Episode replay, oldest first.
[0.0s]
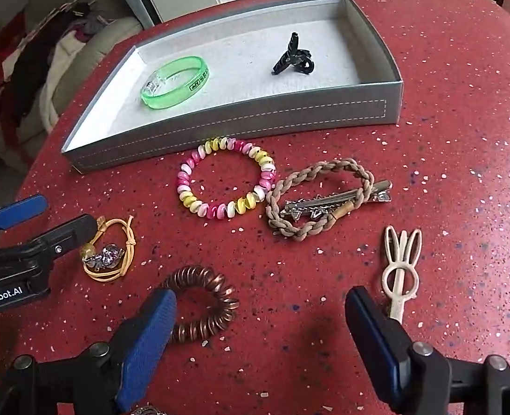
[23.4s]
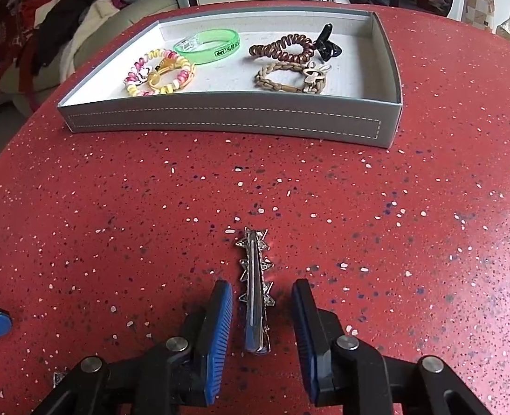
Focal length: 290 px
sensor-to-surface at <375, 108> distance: 150 mm
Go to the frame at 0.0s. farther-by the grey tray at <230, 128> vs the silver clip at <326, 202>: 43 mm
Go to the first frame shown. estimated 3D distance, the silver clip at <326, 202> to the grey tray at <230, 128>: 89 mm
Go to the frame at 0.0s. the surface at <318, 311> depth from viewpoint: 132 mm
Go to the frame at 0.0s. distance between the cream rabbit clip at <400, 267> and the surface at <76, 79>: 1120 mm
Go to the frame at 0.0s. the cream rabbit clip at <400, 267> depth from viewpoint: 127 mm
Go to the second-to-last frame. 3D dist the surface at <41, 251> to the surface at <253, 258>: 125 mm
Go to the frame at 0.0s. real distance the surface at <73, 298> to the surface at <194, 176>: 134 mm
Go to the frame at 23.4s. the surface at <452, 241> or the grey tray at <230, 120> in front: The surface at <452, 241>
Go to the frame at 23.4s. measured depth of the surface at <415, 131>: 182 mm
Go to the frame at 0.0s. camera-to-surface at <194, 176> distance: 204 mm
